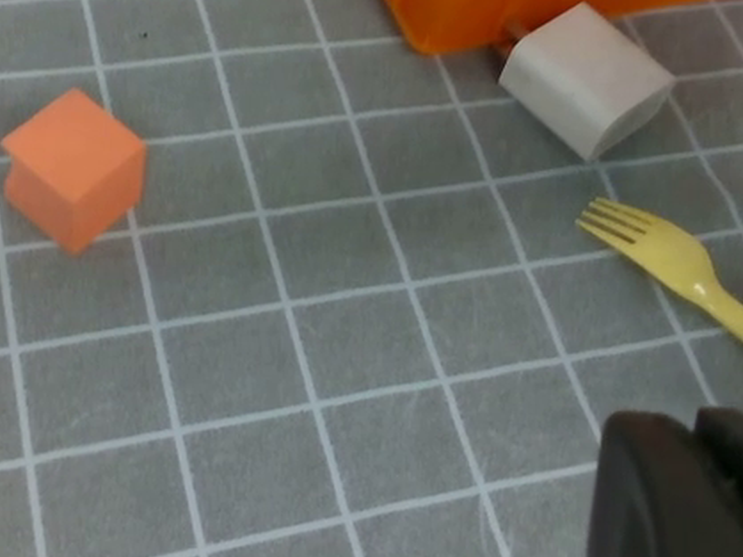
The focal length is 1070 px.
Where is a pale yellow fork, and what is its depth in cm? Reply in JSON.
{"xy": [647, 239], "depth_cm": 43.8}
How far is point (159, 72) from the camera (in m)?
0.450
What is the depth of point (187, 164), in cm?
42.6
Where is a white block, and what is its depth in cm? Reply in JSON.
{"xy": [576, 72], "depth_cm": 44.5}
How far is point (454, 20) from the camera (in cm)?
45.9
